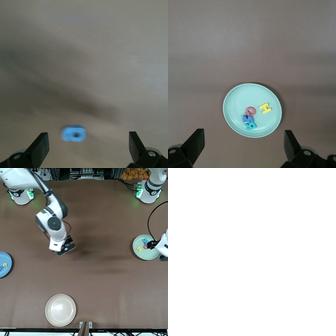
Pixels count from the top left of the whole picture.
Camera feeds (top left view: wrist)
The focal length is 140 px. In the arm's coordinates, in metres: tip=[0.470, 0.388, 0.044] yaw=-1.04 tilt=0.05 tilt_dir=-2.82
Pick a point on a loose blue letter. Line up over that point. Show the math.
Loose blue letter: at (73, 133)
Going straight down, the gripper lands at: (90, 117)
Offset right in the picture ≈ -0.027 m
Offset up in the picture ≈ -0.024 m
Picture right, in the arm's axes = (cos(yaw), sin(yaw)) = (cos(-1.04), sin(-1.04)) = (0.506, -0.862)
Picture up, in the arm's axes = (-sin(yaw), cos(yaw)) = (0.862, 0.506)
Move = offset right × picture right + offset up × picture up = -0.027 × (0.506, -0.862) + (-0.024) × (0.862, 0.506) = (-0.034, 0.011) m
Goal = tip + move = (0.470, 0.388) + (-0.034, 0.011) = (0.436, 0.399) m
Length of the move = √((-0.034)² + 0.011²) = 0.036 m
Lined up to begin with (within 0.02 m)? 0.036 ≥ 0.02, so no
